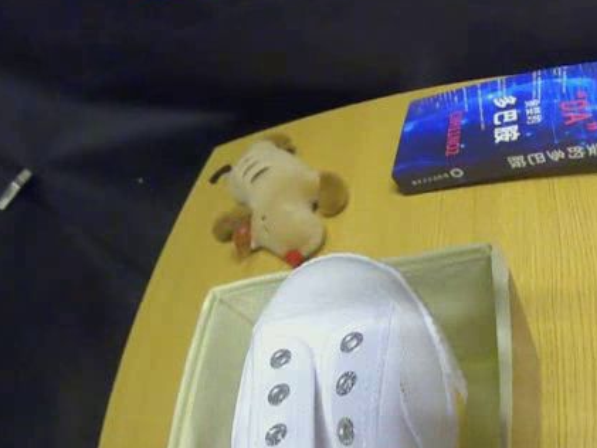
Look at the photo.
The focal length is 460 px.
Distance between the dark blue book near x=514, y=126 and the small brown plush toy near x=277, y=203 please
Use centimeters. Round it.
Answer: 27 centimeters
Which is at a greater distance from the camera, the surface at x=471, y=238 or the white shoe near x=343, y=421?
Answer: the surface at x=471, y=238
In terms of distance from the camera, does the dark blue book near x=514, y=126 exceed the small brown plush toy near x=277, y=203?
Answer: no
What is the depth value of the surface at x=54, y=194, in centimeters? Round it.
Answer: 99 centimeters
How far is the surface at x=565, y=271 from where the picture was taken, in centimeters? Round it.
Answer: 36 centimeters
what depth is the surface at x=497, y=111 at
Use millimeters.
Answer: 483 millimeters
